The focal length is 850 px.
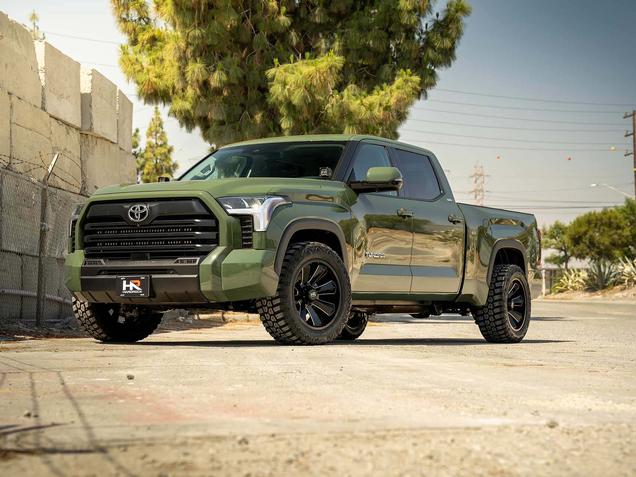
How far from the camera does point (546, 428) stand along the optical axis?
12.1 feet

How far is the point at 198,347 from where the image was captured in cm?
783

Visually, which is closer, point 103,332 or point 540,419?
point 540,419

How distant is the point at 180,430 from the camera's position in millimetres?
3492

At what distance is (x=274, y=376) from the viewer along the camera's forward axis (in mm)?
5330

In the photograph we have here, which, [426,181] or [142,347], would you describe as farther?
[426,181]

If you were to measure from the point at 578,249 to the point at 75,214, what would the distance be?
42453mm

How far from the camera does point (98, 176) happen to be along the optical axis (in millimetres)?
14551

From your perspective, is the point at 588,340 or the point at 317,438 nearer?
the point at 317,438

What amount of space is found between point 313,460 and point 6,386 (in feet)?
8.00

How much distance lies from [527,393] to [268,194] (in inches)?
128

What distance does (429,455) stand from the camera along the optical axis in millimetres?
3161

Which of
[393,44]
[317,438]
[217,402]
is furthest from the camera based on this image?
[393,44]

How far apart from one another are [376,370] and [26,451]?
3040 mm

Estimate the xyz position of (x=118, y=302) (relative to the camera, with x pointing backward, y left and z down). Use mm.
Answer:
(-7764, 1820, 586)

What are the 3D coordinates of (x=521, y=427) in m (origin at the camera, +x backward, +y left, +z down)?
(-3.69, -0.88, 0.82)

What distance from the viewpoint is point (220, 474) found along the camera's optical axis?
283 centimetres

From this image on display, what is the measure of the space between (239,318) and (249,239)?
394 inches

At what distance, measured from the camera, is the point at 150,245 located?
744cm

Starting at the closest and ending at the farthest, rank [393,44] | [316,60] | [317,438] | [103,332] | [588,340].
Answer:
[317,438]
[103,332]
[588,340]
[316,60]
[393,44]

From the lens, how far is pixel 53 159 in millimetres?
10453

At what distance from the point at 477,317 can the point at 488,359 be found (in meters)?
3.00

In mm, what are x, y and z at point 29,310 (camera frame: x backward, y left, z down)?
(-10903, 3694, 919)
